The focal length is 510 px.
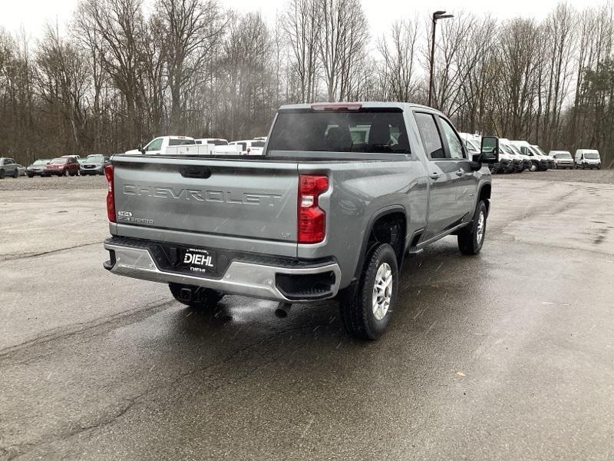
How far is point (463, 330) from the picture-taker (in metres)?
4.48

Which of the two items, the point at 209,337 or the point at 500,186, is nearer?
the point at 209,337

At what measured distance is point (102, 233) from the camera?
31.4ft

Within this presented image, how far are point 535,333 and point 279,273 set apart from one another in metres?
2.52

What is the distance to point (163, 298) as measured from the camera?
5.34 m

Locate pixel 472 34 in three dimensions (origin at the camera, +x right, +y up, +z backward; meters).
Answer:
(14.50, 17.13, -44.81)

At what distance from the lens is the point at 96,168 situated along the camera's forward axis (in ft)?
118

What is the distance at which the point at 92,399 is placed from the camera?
3172 mm

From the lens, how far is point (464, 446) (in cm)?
271

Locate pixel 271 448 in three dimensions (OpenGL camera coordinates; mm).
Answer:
(-186, -1137, -2670)

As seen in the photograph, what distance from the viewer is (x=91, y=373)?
140 inches

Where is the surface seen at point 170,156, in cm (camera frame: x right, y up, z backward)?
(-101, 55, -380)

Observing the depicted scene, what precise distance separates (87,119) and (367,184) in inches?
2037

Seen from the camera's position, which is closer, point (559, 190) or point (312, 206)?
point (312, 206)

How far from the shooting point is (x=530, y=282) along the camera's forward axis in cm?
617

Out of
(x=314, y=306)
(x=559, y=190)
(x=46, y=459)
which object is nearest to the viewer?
(x=46, y=459)

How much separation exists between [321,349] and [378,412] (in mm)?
1034

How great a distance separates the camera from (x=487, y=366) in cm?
374

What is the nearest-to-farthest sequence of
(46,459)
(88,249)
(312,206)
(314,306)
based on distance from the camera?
(46,459), (312,206), (314,306), (88,249)

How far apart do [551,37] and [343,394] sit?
193 ft

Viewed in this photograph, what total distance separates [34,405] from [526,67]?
5568cm

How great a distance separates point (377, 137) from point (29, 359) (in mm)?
3575
